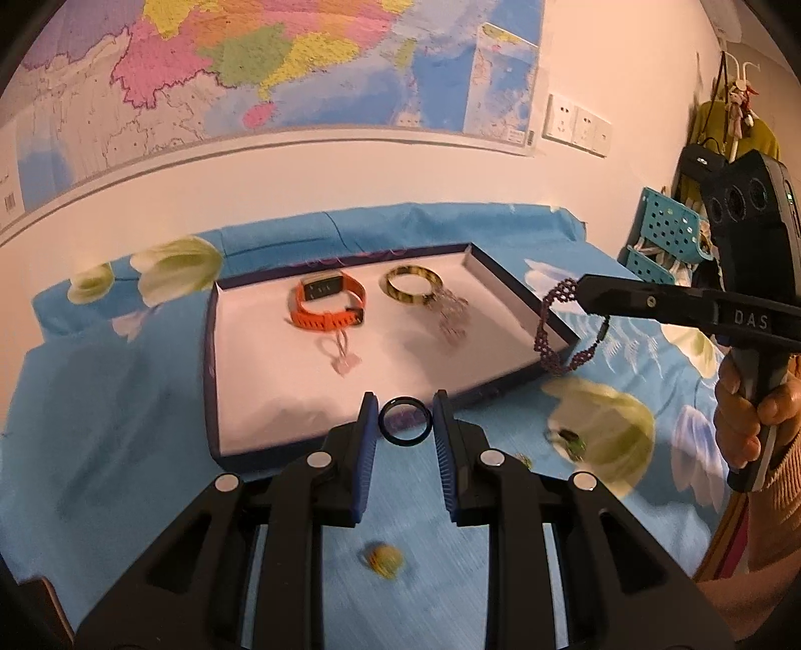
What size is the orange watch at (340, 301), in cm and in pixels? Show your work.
True size ≈ 6.7 cm
Opposite edges: (295, 301), (365, 301)
Size in pixels = 365 − 295 = 70 px
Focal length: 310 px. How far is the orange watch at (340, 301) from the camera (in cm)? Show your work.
Depth = focal length × true size ÷ size in pixels = 310 × 6.7 ÷ 70 = 29.7 cm
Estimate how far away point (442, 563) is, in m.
0.133
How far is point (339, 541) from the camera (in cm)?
13.8
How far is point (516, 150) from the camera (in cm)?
43.3
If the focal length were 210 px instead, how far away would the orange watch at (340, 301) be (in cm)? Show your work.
Depth = focal length × true size ÷ size in pixels = 210 × 6.7 ÷ 70 = 20.1 cm
